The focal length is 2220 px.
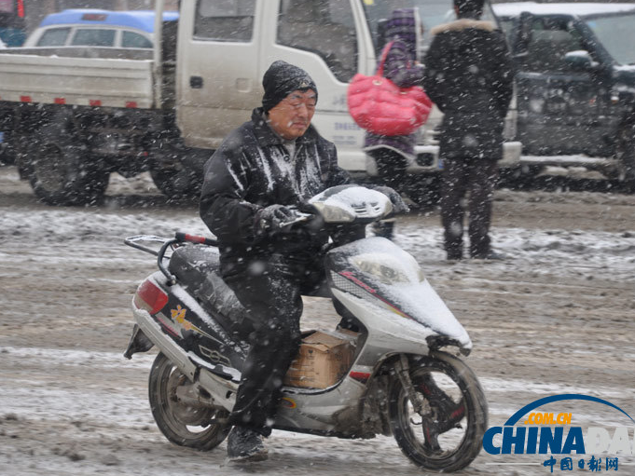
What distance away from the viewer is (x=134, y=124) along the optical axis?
25.7 metres

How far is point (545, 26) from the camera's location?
1094 inches

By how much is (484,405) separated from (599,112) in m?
18.8

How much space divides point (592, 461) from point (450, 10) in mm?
15190

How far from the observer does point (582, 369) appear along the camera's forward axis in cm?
1231

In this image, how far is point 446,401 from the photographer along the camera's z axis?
28.0 feet

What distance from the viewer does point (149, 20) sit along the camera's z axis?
38686mm

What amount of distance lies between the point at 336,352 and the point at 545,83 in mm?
18465

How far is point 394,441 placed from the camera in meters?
9.84

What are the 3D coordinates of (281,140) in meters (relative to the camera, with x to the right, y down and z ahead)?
(-0.15, -0.40, 9.12)

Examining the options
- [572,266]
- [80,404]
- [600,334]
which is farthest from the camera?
[572,266]

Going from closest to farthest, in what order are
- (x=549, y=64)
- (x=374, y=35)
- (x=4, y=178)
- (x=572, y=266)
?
(x=572, y=266) < (x=374, y=35) < (x=549, y=64) < (x=4, y=178)

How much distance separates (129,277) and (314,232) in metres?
9.30

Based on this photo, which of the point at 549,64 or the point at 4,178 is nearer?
the point at 549,64

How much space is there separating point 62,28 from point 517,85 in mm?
13126

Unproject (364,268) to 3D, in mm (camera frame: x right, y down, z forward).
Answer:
(181, 120, 8633)

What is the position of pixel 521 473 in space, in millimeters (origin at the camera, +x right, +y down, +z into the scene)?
(818, 945, 8883)

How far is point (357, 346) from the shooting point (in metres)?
8.84

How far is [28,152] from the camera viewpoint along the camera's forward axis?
88.1 feet

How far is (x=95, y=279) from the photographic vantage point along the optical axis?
17612mm

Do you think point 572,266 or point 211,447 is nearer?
point 211,447

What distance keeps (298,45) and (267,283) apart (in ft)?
47.9

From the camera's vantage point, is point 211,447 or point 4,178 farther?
point 4,178
